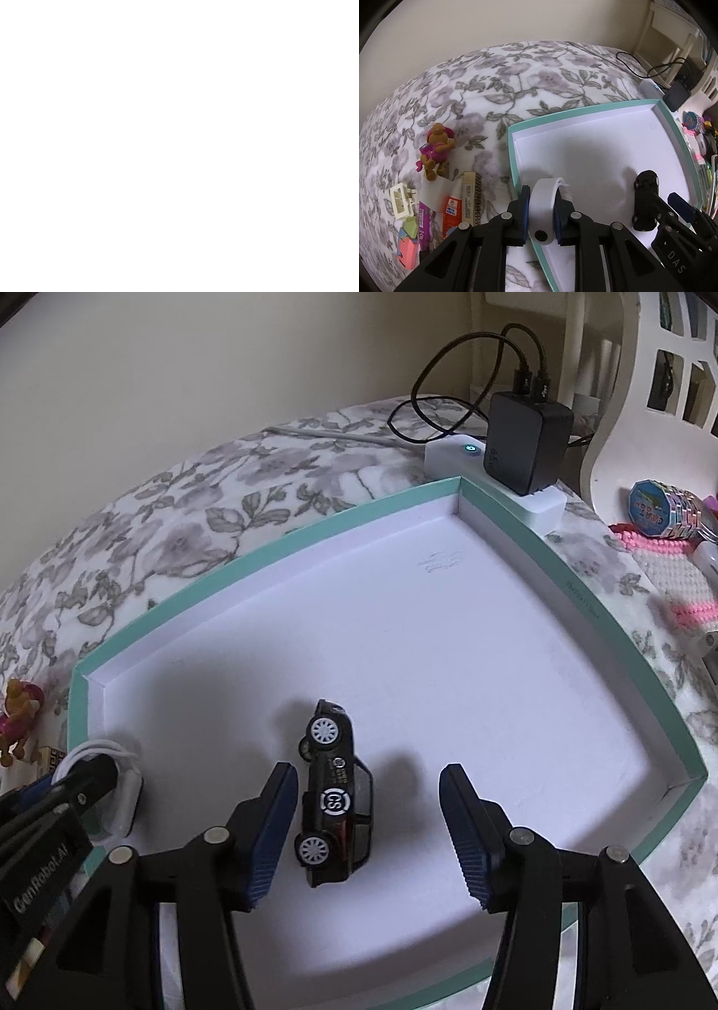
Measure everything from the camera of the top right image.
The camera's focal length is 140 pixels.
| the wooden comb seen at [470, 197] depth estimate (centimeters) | 12.7 |
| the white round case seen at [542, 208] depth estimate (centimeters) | 9.0 |
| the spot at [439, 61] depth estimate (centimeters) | 28.2 |
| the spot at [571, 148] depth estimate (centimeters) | 16.7 |
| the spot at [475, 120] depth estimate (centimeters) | 18.6 |
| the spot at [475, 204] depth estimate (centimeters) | 12.8 |
